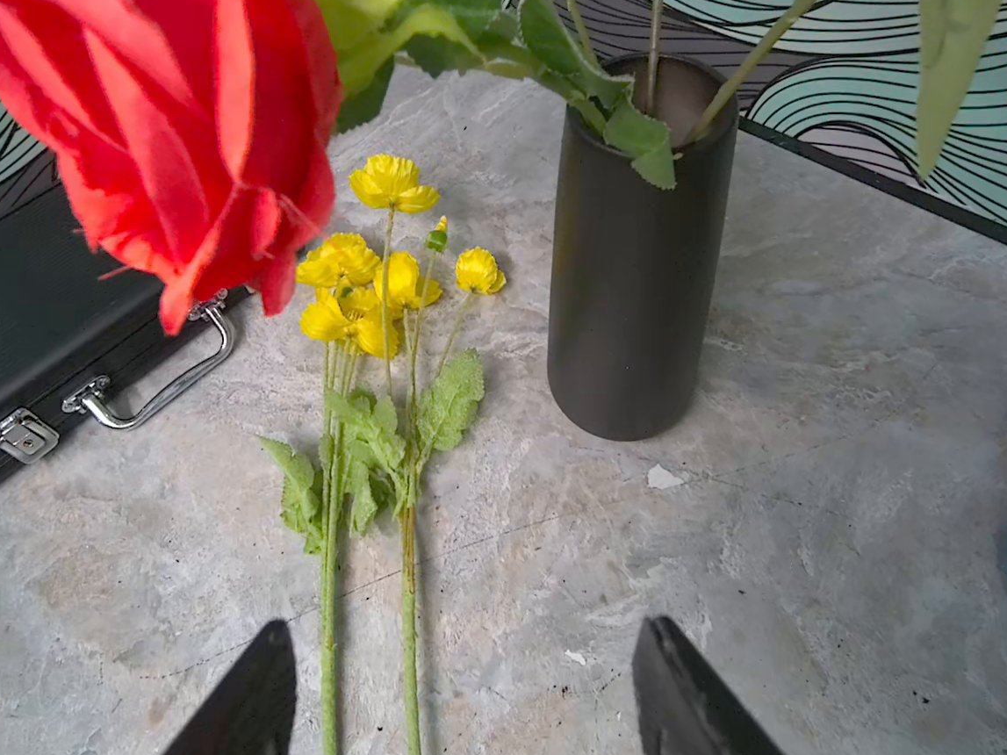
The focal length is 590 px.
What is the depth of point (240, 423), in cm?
44.1
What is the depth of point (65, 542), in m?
0.402
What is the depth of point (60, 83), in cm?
8.6
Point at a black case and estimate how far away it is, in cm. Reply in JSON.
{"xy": [20, 319], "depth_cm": 43.9}
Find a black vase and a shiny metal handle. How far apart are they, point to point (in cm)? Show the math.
Black vase: pixel (635, 253), depth ≈ 27.7 cm
Shiny metal handle: pixel (84, 399), depth ≈ 43.4 cm
Offset across the image ≈ 36.7 cm
Depth offset = 43.4 - 27.7 = 15.7 cm
Total distance = √(offset across the image² + depth offset²) = √(36.7² + 15.7²) = 39.9 cm
